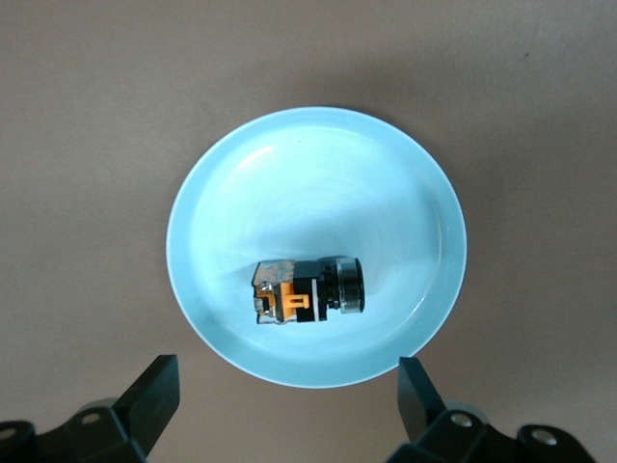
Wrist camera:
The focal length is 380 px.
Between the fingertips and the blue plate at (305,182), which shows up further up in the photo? the blue plate at (305,182)
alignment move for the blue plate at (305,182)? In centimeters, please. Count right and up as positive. [0.6, 8.9]
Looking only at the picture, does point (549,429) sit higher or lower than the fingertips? lower
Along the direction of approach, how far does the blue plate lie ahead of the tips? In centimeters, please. 7.6
